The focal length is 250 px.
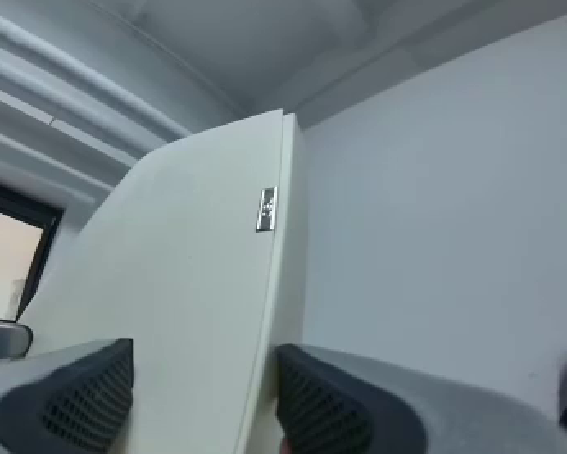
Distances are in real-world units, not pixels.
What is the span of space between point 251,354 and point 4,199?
155.1 centimetres

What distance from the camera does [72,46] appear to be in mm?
965

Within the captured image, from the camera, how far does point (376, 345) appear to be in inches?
40.29

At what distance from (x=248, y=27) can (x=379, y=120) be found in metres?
1.336

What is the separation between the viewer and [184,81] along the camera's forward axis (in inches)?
72.04

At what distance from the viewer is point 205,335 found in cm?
9.8

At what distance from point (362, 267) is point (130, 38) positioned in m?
2.238

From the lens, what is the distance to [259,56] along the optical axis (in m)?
2.001

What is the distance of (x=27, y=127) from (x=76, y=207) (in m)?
0.502

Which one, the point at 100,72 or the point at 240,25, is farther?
the point at 240,25

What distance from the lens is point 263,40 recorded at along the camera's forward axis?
1.874 meters

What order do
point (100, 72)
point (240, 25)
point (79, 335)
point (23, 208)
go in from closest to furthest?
point (79, 335)
point (23, 208)
point (100, 72)
point (240, 25)

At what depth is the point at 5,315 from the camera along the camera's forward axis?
27.15 inches

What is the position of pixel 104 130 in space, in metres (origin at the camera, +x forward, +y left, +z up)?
(0.861, 0.774, 0.451)

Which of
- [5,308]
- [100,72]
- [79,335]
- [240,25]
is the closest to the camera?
[79,335]

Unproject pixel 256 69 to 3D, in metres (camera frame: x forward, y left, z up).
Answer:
(2.113, 0.172, 1.471)

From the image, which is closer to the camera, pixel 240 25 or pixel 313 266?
pixel 313 266

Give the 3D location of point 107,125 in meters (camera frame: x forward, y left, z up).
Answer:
(0.854, 0.749, 0.468)

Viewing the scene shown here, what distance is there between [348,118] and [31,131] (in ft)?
6.021

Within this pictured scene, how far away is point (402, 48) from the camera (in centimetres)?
166.9

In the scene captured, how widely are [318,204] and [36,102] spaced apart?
59.51 inches

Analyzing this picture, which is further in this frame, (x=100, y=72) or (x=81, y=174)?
(x=100, y=72)

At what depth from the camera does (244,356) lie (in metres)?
0.094
